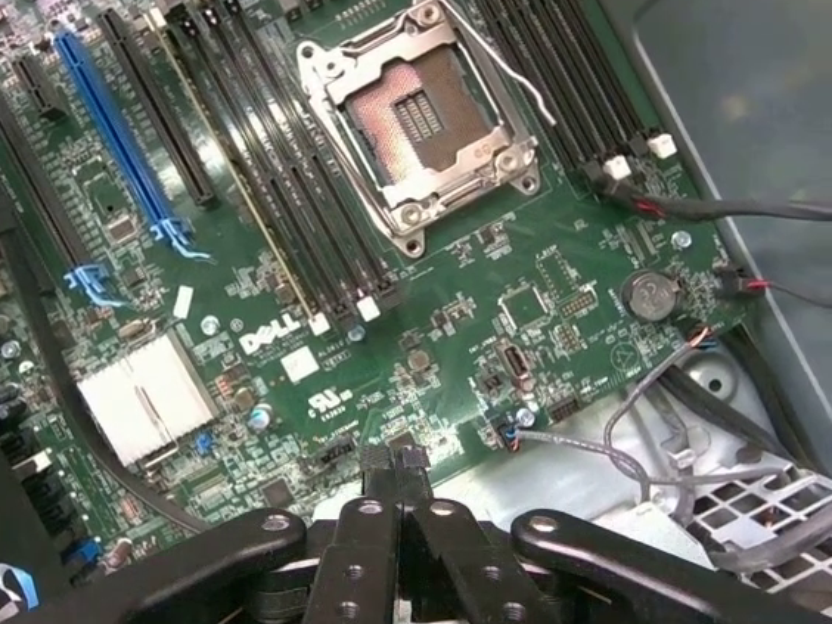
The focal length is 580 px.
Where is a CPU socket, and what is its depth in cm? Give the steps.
Location: (413, 105)
Edges: (373, 28), (466, 204)
Size in pixels = sqrt((466 - 373)**2 + (204 - 28)**2) = 199 px
True size ~ 8.4 cm
Distance = focal length * true size / size in pixels = 580 * 8.4 / 199 = 24.5 cm
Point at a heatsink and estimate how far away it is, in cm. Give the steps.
Location: (148, 399)
Edges: (101, 428), (197, 375)
Size in pixels = sqrt((197 - 101)**2 + (428 - 375)**2) = 110 px
True size ~ 4.6 cm
Distance = focal length * true size / size in pixels = 580 * 4.6 / 110 = 24.3 cm
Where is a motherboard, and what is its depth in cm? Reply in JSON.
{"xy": [223, 216], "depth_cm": 24.9}
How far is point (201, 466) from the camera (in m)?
0.251
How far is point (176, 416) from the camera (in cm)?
24.1
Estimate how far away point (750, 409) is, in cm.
26.8
